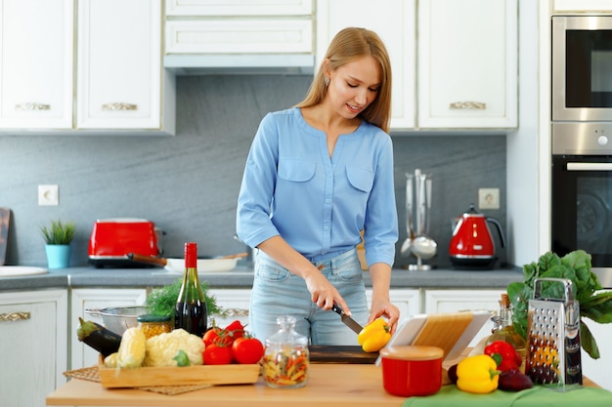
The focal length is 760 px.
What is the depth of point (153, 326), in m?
1.58
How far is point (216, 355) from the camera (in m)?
1.45
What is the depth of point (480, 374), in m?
1.40
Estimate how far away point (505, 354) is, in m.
1.48
